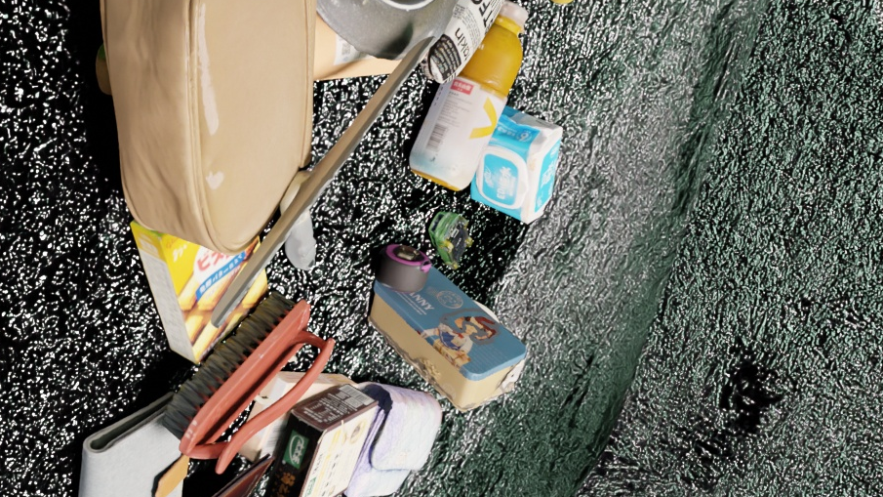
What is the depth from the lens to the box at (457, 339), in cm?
95.3
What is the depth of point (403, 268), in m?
0.92
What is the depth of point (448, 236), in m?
1.03
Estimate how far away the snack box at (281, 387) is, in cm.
90.6
